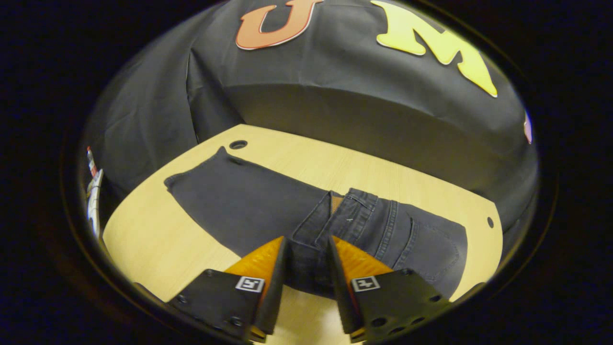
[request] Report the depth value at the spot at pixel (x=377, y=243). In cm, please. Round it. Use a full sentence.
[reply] The distance between the lens and the spot at pixel (x=377, y=243) is 18 cm.
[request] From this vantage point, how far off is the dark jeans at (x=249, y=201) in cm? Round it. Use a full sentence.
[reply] From where the picture was taken, the dark jeans at (x=249, y=201) is about 24 cm away.
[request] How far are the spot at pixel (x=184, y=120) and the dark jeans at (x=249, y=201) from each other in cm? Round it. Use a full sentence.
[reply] The 3D distance between the spot at pixel (x=184, y=120) and the dark jeans at (x=249, y=201) comes to 59 cm.
